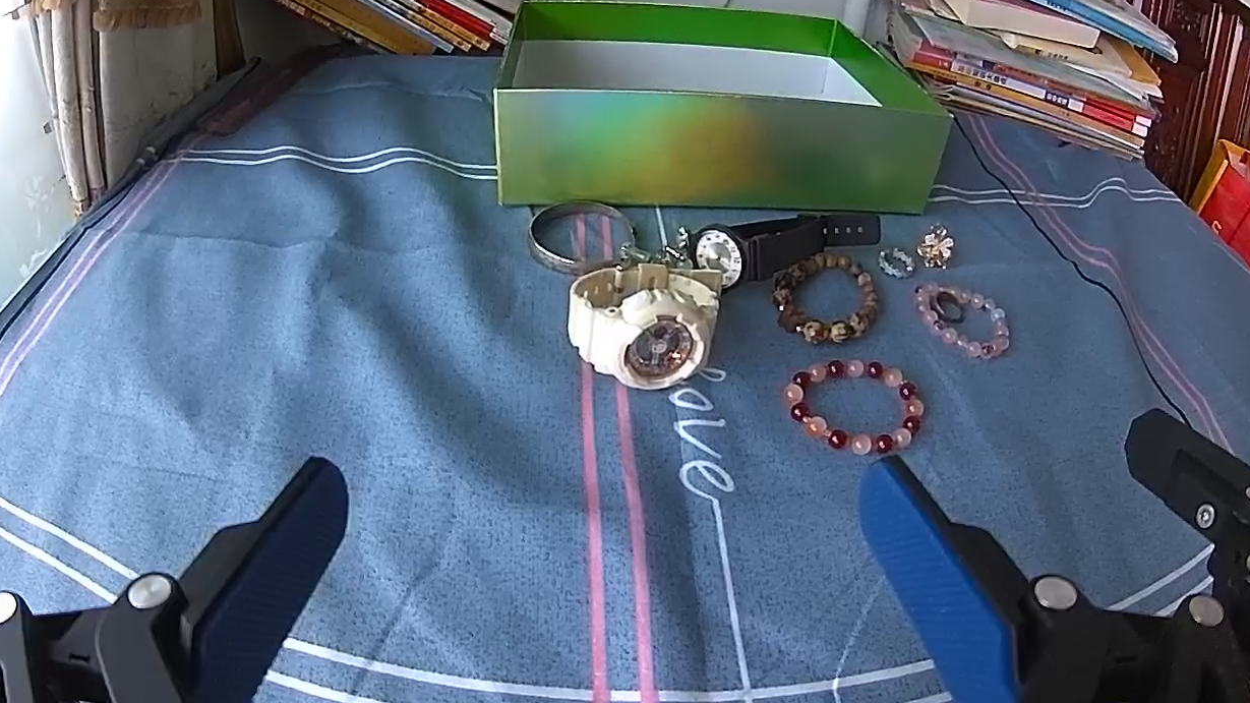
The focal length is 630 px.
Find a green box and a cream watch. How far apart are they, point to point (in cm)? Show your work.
Green box: at (614, 103), depth ≈ 31.9 cm
Cream watch: at (643, 323), depth ≈ 23.6 cm
Difference in the image plane ≈ 11.0 cm
Depth difference = 31.9 - 23.6 = 8.3 cm
Straight-line distance = sqrt(difference in the image plane^2 + depth difference^2) = sqrt(11.0^2 + 8.3^2) = 13.8 cm
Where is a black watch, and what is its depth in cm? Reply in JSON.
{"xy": [756, 249], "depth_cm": 29.0}
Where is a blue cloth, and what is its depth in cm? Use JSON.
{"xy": [315, 282], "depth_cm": 29.5}
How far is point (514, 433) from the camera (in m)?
0.234
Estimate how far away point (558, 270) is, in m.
0.314
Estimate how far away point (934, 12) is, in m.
0.477
